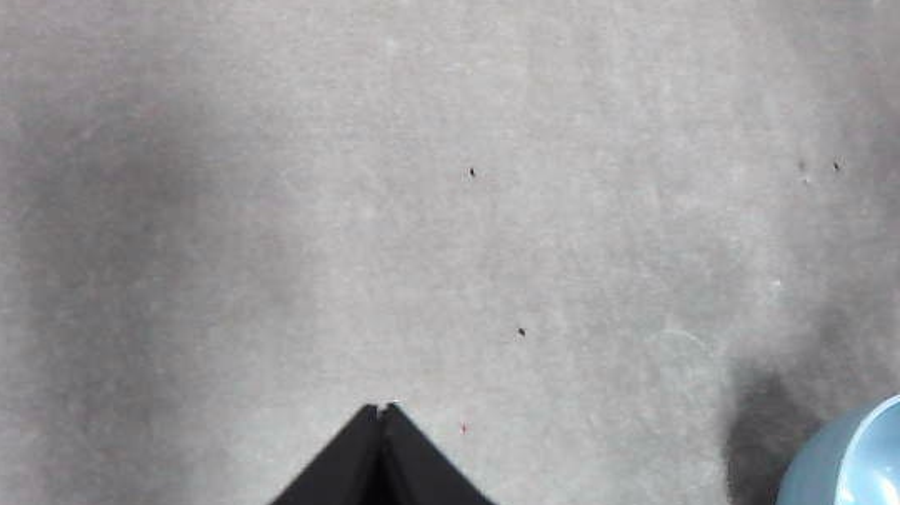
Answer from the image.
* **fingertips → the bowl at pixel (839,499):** 231 millimeters
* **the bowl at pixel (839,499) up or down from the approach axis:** down
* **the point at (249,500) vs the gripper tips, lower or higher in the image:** lower
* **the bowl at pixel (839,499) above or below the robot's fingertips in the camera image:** below
